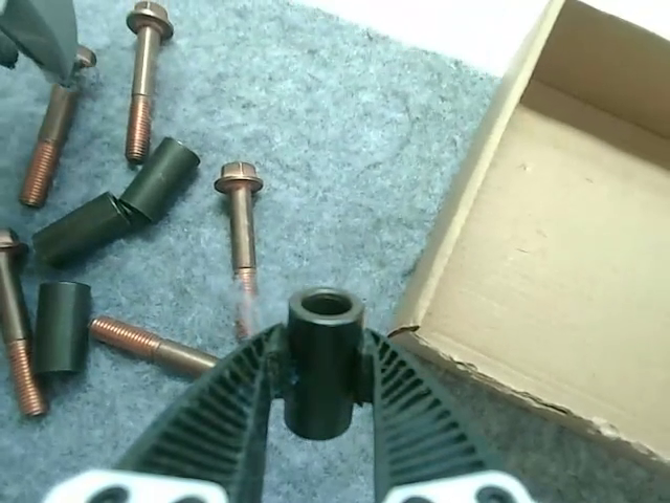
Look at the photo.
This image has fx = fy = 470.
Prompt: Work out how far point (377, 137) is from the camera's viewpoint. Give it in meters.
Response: Somewhere near 0.223 meters.

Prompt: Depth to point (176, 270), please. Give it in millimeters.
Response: 199 millimeters or so.

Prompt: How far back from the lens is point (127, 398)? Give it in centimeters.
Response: 18.4 centimeters, roughly.

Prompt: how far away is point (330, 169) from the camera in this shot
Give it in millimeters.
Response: The camera is 217 millimeters from point (330, 169).

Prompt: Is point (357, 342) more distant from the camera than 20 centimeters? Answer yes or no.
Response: No.

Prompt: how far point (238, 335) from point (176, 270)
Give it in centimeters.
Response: About 3.8 centimeters.

